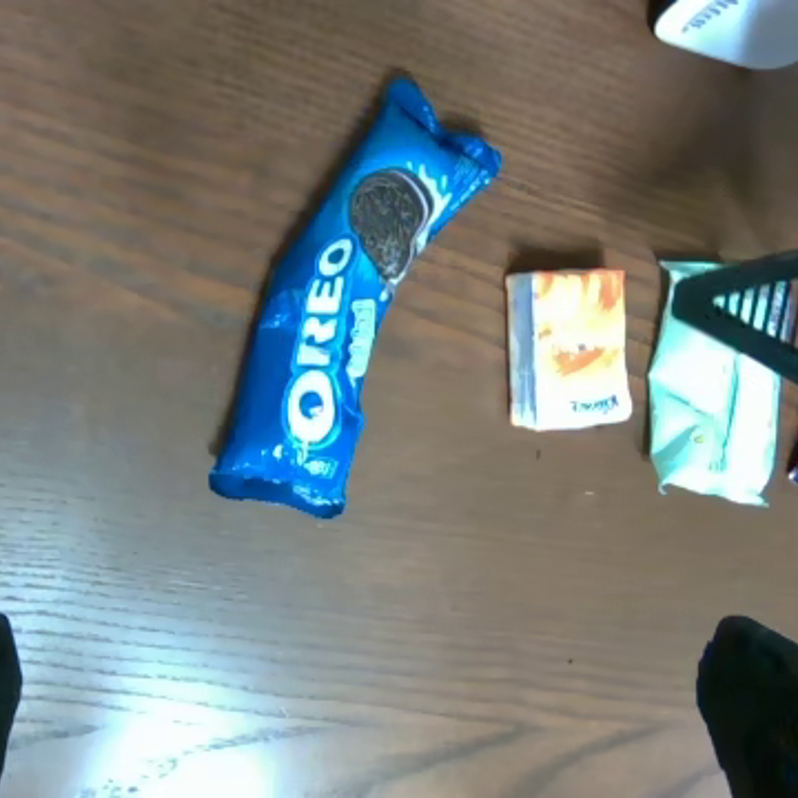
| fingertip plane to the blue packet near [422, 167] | 245 mm |
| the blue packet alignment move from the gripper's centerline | 28 mm to the right; 27 mm up |
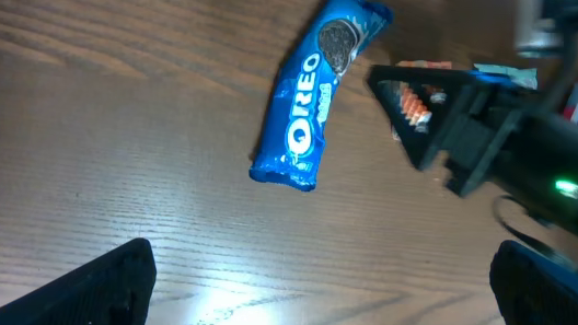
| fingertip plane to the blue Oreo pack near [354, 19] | 245 mm |
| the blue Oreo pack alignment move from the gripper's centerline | 28 mm to the right; 27 mm up |
